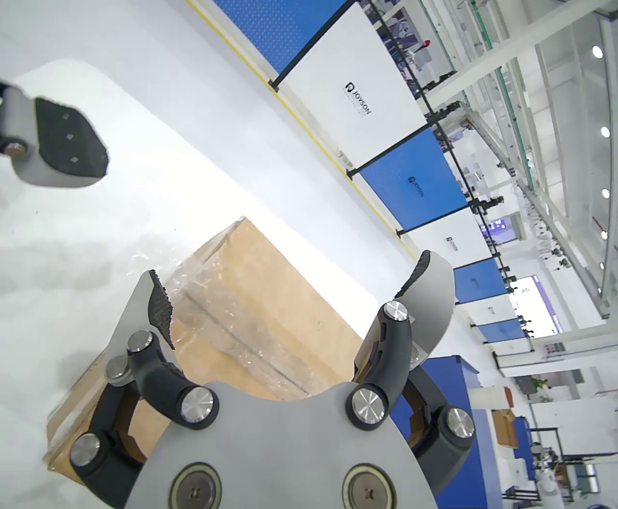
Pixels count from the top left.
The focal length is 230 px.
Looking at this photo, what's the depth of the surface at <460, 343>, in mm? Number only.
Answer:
3799
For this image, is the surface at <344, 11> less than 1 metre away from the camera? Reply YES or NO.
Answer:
NO
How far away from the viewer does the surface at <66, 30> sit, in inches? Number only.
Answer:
42.2
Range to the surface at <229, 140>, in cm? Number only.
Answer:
162.8
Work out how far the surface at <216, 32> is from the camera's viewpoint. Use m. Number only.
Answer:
2.072
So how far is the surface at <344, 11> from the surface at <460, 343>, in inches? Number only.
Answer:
186.1
